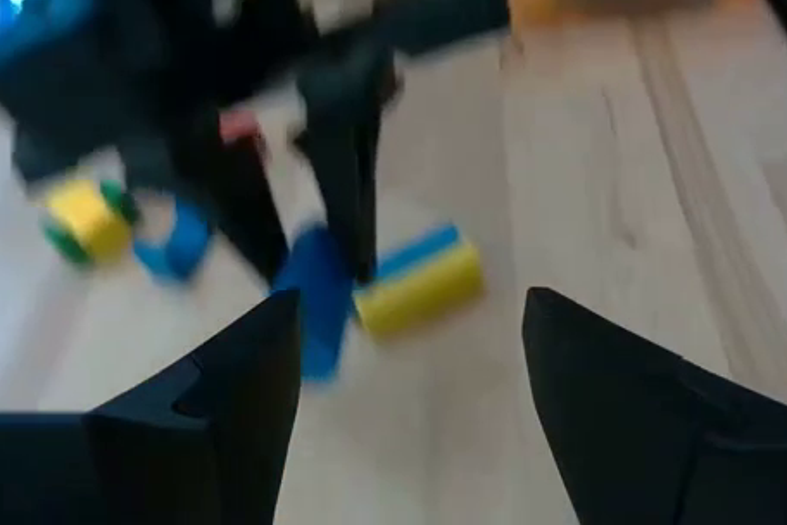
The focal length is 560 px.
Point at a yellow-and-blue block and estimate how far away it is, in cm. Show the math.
Position in the image: (428, 280)
Opposite edges: (399, 250), (435, 317)
Size in the image = sqrt((435 - 399)^2 + (317 - 250)^2) = 76 px
Actual size: about 4.3 cm
Depth = focal length * actual size / size in the image = 560 * 4.3 / 76 = 31.7 cm
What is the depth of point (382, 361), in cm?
30.5
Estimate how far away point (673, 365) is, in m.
0.072
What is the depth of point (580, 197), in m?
0.337
